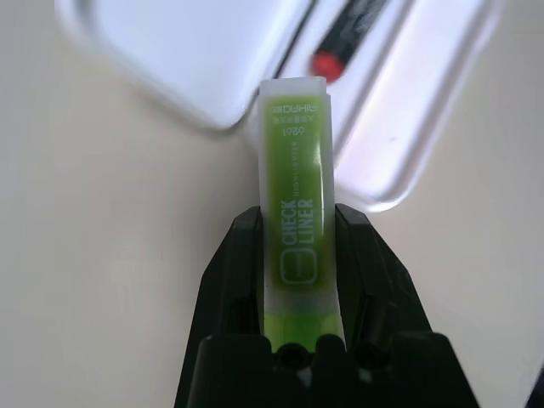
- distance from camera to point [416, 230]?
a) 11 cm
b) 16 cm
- b)
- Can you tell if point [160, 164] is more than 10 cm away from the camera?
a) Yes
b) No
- a)
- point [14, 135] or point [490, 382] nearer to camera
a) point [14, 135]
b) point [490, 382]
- b)
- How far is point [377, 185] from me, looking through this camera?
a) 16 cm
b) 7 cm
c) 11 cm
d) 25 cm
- a)
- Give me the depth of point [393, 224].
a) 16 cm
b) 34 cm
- a)
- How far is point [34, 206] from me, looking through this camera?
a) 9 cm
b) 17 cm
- b)
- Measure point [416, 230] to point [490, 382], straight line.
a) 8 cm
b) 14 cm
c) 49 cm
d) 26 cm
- a)
